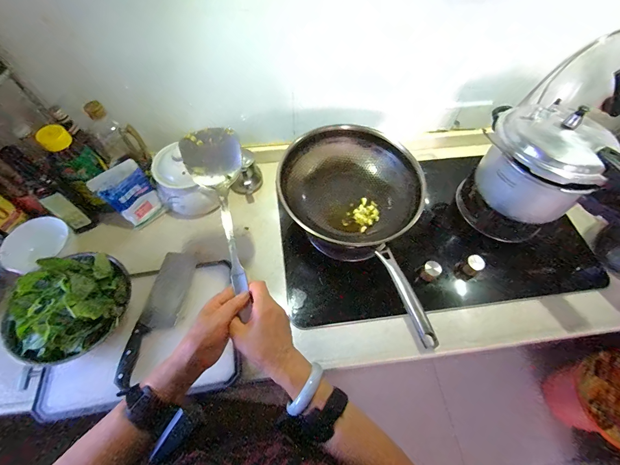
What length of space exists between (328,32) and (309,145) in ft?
1.12

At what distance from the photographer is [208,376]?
0.56 meters

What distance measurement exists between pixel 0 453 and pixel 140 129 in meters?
0.77

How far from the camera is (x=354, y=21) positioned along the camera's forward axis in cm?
78.5

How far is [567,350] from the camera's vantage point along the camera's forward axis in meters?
1.16

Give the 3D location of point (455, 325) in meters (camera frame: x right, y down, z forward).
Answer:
(0.307, 0.195, 0.628)

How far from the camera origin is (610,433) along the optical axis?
0.90m

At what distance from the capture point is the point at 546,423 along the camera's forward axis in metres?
1.06

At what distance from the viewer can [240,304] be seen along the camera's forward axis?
0.42 m

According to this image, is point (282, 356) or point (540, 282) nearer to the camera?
point (282, 356)

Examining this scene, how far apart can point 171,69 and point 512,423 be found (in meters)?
1.65

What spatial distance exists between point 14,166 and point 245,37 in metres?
0.60

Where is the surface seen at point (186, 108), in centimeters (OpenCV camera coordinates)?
(-35.5, -35.7, 86.2)

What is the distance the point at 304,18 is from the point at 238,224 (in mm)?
567

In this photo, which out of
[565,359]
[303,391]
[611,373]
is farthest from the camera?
[565,359]

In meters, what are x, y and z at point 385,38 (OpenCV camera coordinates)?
(0.203, -0.520, 0.798)

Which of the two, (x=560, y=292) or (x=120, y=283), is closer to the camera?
(x=120, y=283)

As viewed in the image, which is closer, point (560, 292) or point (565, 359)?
point (560, 292)

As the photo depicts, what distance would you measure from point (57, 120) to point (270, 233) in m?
0.50

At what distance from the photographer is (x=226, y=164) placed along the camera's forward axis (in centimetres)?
49.4

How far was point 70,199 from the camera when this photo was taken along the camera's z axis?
65.6cm

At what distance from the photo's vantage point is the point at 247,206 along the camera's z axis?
2.568 ft

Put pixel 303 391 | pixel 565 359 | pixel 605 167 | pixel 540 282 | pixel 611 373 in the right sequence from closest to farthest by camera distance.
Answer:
pixel 303 391 < pixel 605 167 < pixel 540 282 < pixel 611 373 < pixel 565 359
